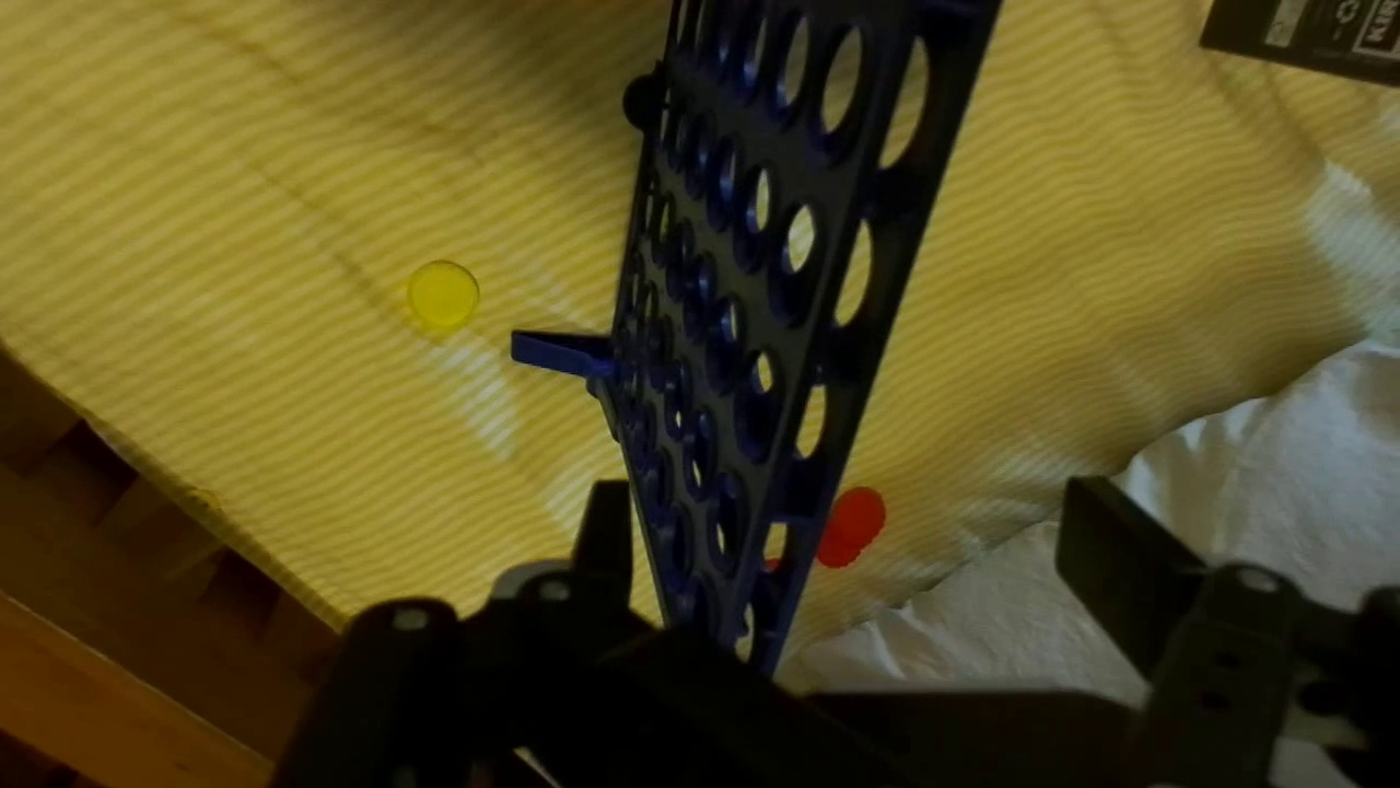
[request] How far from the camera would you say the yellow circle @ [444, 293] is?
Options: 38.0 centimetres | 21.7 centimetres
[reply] 38.0 centimetres
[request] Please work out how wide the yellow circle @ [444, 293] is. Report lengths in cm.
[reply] 3.2 centimetres.
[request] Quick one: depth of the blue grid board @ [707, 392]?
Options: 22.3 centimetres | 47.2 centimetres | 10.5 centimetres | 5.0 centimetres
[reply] 22.3 centimetres
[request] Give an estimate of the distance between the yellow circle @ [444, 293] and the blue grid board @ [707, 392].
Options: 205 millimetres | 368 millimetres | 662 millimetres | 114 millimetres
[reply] 205 millimetres
